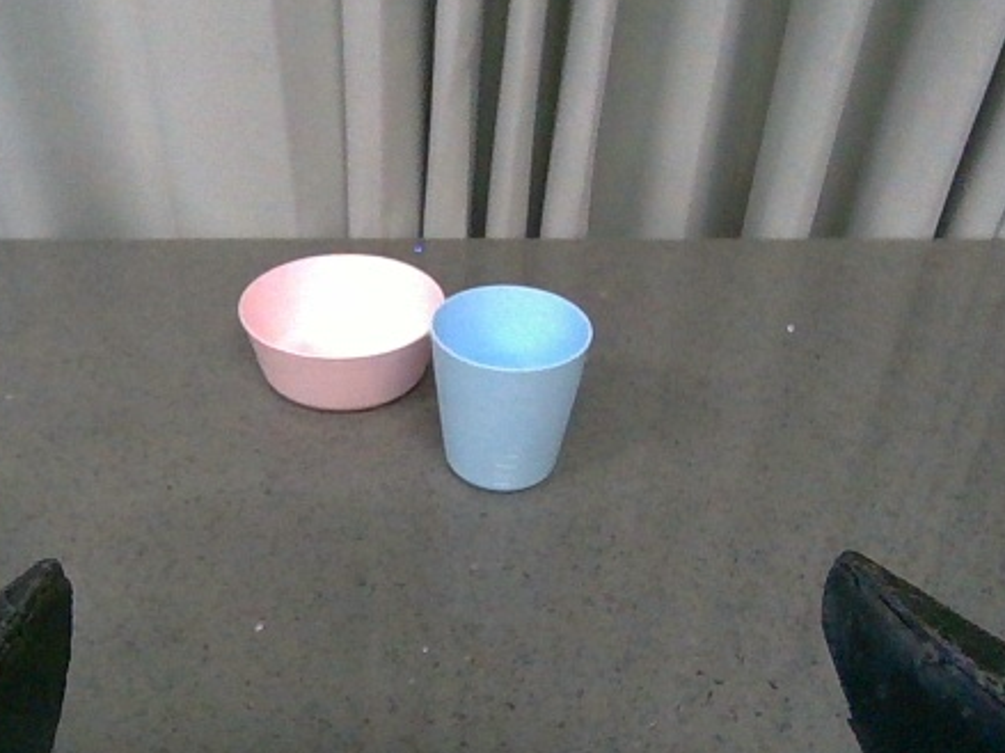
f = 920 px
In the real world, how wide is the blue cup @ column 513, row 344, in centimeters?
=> In reality, the blue cup @ column 513, row 344 is 6.5 centimeters wide.
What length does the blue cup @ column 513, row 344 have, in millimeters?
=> Judging from the image, the blue cup @ column 513, row 344 is about 104 millimeters long.
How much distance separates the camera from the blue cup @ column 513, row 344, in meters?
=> The estimated depth of the blue cup @ column 513, row 344 from the camera is 0.479 meters.
